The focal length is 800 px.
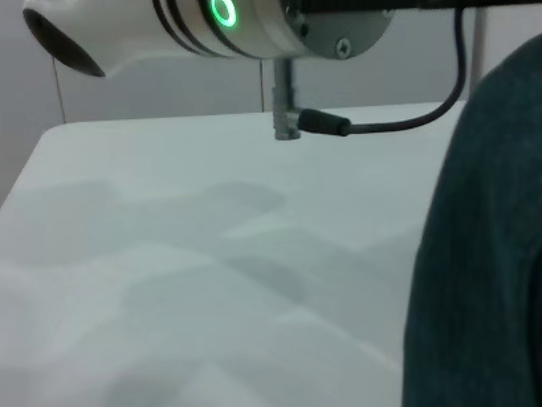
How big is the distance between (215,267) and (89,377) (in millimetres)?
121

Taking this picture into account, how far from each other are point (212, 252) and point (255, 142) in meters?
0.19

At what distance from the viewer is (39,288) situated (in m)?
0.46

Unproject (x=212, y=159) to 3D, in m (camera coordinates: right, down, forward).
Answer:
(-0.046, -0.035, 0.640)

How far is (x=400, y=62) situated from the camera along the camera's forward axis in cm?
140.8

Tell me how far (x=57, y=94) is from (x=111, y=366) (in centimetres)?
118.2

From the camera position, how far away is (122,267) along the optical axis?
0.49 metres

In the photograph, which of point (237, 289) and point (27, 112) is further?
point (27, 112)

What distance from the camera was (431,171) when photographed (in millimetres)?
618

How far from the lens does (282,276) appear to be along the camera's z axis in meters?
0.47

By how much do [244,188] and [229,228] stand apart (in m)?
0.06

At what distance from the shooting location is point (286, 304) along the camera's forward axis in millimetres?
448

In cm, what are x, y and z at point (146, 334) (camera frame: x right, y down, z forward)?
(-6.6, 6.9, 42.1)

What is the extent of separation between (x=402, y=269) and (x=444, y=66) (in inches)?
39.03

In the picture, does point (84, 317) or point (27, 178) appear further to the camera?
point (27, 178)

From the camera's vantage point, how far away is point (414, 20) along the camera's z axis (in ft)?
4.52

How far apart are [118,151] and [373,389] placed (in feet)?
1.16

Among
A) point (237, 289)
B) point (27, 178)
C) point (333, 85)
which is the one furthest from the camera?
point (333, 85)

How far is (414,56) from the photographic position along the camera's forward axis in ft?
4.60

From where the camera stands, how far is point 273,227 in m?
0.53

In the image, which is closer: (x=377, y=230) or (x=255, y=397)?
(x=255, y=397)

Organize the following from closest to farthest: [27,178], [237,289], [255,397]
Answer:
[255,397] → [237,289] → [27,178]

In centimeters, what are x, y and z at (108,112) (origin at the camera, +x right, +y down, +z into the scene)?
(-29.7, -16.6, 147.0)
